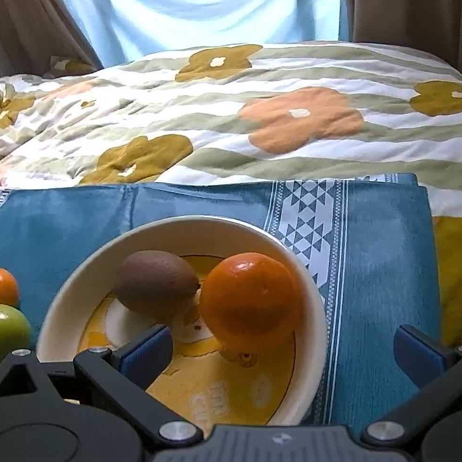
**Question:** I'd like to know the width of the big orange @ x=250, y=300.
**Answer:** 6.1 centimeters

**Question:** Give the depth of the big orange @ x=250, y=300 relative to the camera.
**Answer:** 20.0 centimeters

**Question:** How far does the bowl @ x=266, y=391 sit from the flowered quilt @ x=311, y=110?
**Answer:** 71.5 centimeters

